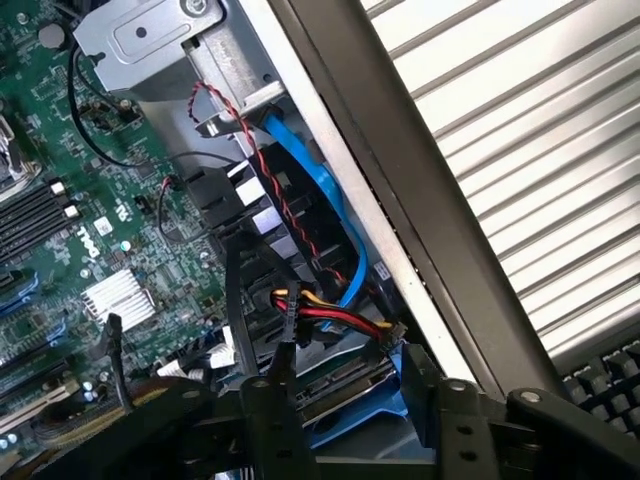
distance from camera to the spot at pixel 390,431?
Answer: Its depth is about 0.24 meters.
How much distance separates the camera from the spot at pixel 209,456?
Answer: Estimated at 0.09 meters.
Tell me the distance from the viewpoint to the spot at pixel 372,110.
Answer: Somewhere near 0.17 meters.
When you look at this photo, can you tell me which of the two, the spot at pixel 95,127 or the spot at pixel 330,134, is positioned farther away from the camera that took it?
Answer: That would be the spot at pixel 95,127.
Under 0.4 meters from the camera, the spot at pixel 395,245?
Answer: yes
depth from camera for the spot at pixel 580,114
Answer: I'd say 0.35 meters.
